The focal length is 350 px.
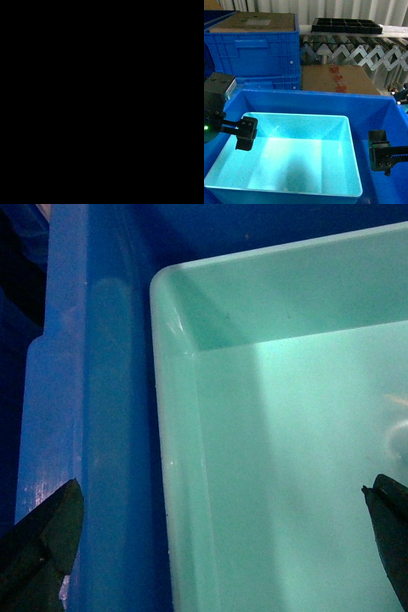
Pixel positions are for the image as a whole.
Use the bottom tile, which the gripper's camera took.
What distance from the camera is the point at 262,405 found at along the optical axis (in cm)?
24.6

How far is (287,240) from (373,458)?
0.477ft

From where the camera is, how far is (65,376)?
124 millimetres

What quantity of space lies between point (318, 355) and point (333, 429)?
0.178 ft

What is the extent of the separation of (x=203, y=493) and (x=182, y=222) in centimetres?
15.7

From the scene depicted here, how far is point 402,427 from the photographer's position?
0.232 m

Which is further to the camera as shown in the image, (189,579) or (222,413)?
(222,413)

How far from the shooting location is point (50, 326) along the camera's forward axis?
14.0cm

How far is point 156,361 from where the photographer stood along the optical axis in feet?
0.621

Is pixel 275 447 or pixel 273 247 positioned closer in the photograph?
pixel 273 247

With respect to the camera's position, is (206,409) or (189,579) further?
(206,409)

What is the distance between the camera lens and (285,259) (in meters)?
0.196

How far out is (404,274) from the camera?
0.652 feet

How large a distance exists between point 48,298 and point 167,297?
67mm

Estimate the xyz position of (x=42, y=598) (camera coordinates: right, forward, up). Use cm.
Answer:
(-3.6, 7.6, -4.3)

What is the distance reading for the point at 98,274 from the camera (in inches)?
5.52

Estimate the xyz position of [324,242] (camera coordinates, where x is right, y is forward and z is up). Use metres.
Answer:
(0.060, 0.177, 0.083)
